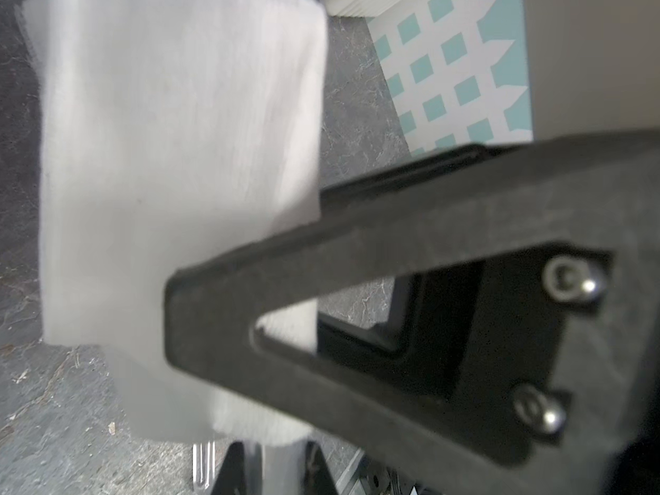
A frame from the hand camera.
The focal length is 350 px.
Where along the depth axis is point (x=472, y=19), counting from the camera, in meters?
0.550 m
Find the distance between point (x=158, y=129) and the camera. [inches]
2.4 in
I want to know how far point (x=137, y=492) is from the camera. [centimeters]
18.4 cm
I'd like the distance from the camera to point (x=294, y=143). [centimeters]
6.5 cm
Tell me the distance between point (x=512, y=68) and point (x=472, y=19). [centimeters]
8.5 cm
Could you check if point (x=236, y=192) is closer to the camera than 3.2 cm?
no
